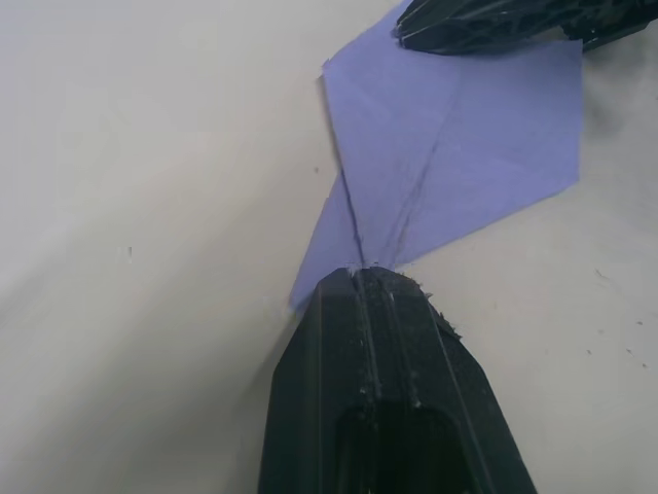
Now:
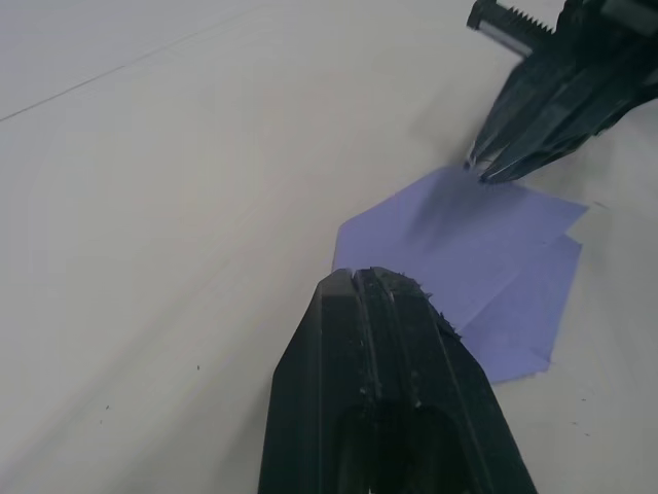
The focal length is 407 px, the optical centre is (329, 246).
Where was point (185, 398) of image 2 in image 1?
[127, 177]
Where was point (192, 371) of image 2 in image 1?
[138, 149]
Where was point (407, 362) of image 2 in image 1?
on the gripper
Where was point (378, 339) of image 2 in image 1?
on the gripper
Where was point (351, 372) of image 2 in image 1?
on the gripper
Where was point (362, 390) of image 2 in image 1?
on the gripper
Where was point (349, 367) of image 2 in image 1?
on the gripper
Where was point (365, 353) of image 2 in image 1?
on the gripper
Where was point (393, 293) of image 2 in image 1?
on the gripper
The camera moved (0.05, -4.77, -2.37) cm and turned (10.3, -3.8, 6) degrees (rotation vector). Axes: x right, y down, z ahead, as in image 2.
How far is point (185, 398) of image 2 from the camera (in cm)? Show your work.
Match in image 1: (127, 177)
Lens distortion: small
Corrected for the turn = (127, 177) rotated by (-10.3, 3.8, -6) degrees = (159, 271)
Disparity in y = 271 - 398 = -127 px
Pixels from centre = 271 - 246 = 25 px
Depth = (focal length · move down - pixels from centre · move ahead) / disparity = (407 · (-4.77) - 25 · (-2.37)) / (-127) = (-1941.39 - (-59.25)) / (-127) = -1882.14 / (-127) = 14.8 cm
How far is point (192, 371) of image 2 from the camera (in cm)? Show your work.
Match in image 1: (138, 149)
Lens distortion: small
Corrected for the turn = (138, 149) rotated by (-10.3, 3.8, -6) degrees = (169, 243)
Disparity in y = 243 - 371 = -128 px
Pixels from centre = 243 - 246 = -3 px
Depth = (focal length · move down - pixels from centre · move ahead) / disparity = (407 · (-4.77) - (-3) · (-2.37)) / (-128) = (-1941.39 - 7.11) / (-128) = -1948.5 / (-128) = 15.2 cm
